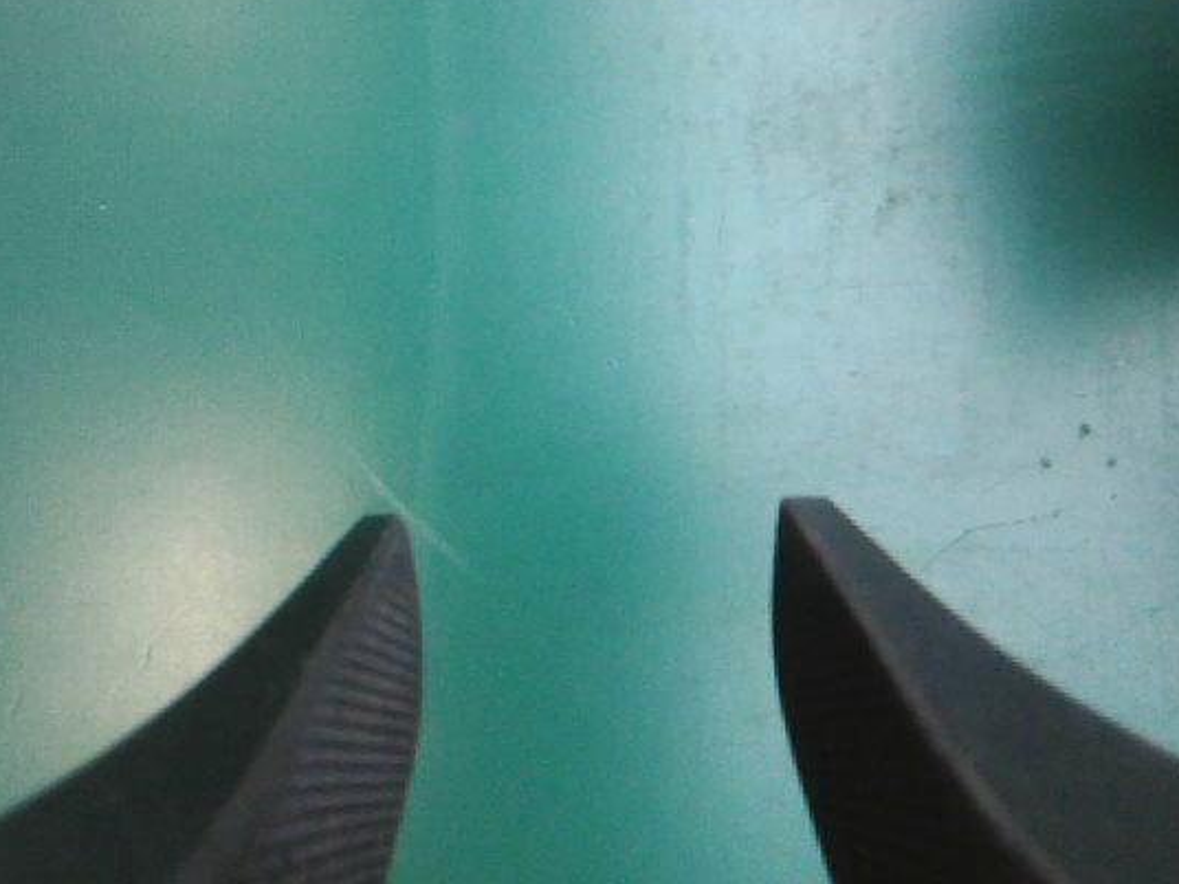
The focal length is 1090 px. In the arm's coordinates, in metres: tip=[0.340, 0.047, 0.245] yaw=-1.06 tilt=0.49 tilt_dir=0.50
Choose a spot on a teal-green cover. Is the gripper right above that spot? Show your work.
Teal-green cover: pixel (612, 157)
Spot straight below the gripper: (585, 503)
Error right in the image ≈ 0.010 m
Error up in the image ≈ 0.096 m
Image right, in the arm's axes = (cos(yaw), sin(yaw)) = (cos(-1.06), sin(-1.06)) = (0.489, -0.872)
Image up, in the arm's axes = (-sin(yaw), cos(yaw)) = (0.872, 0.489)
Move = error right * image right + error up * image up = 0.010 * (0.489, -0.872) + 0.096 * (0.872, 0.489) = (0.089, 0.038) m
New position = tip + move = (0.340, 0.047) + (0.089, 0.038) = (0.429, 0.085) m
Length of the move = sqrt(0.089^2 + 0.038^2) = 0.097 m
Lined up (within 0.02 m)? 0.097 >= 0.02, so no
